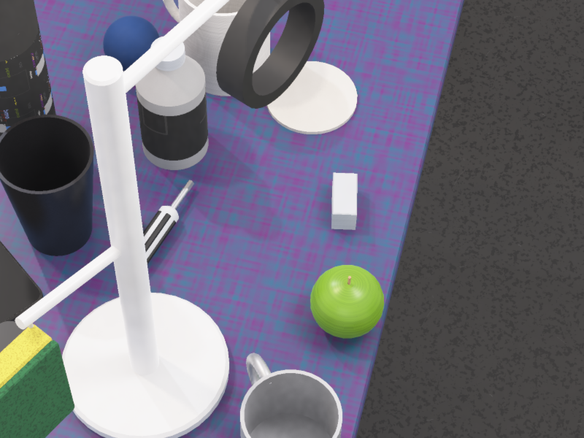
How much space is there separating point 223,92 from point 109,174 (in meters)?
0.438

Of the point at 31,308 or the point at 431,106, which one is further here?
the point at 431,106

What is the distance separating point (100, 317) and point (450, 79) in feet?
4.690

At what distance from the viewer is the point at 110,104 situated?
2.802ft

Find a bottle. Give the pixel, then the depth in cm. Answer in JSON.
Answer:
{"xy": [174, 112], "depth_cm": 121.9}

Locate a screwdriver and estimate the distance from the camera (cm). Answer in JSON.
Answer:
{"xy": [163, 223], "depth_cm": 123.0}

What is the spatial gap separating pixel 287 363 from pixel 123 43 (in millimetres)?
364

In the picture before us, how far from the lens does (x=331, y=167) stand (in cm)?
129.6

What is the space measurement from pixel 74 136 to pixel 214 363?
234 millimetres

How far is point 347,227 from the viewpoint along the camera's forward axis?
1.251 metres

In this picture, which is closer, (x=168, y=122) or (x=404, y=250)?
(x=168, y=122)

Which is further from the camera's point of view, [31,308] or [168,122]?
[168,122]

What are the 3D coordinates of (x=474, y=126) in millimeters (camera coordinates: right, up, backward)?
(328, 166, -2429)

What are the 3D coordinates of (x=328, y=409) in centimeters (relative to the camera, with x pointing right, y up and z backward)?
(3.0, -15.4, -109.9)

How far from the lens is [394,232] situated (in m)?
1.254

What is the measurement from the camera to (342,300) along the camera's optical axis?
1.146m

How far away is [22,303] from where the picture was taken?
119.3cm

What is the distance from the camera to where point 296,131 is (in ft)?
4.325

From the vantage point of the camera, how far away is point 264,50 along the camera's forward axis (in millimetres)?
1323
